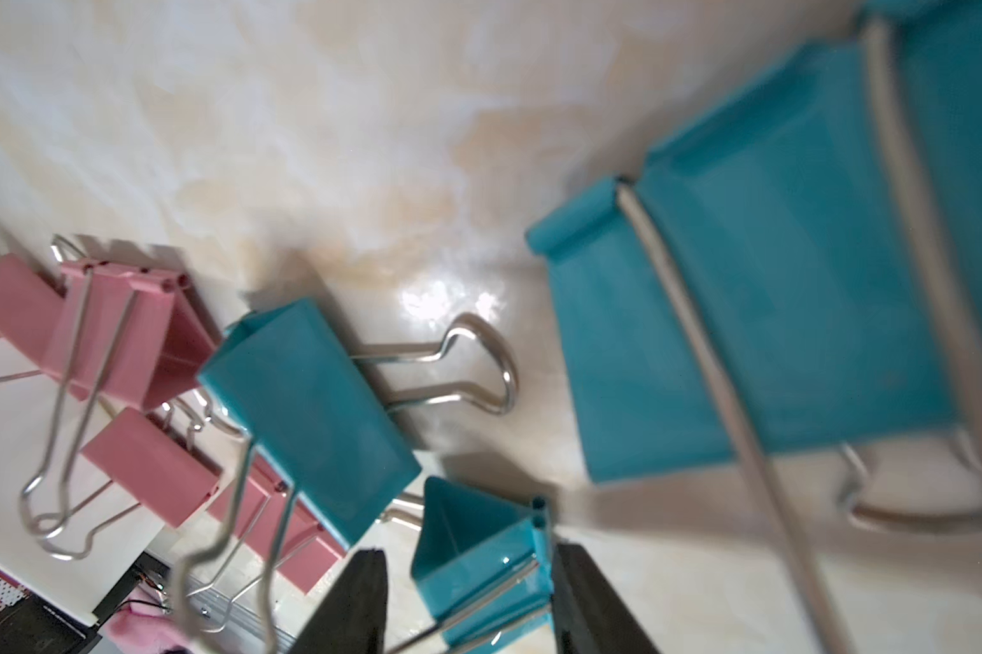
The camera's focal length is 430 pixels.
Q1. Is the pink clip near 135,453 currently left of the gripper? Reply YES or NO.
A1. YES

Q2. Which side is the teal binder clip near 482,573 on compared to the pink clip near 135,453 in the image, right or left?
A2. right

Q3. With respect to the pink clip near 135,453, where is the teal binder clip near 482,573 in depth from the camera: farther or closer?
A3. closer

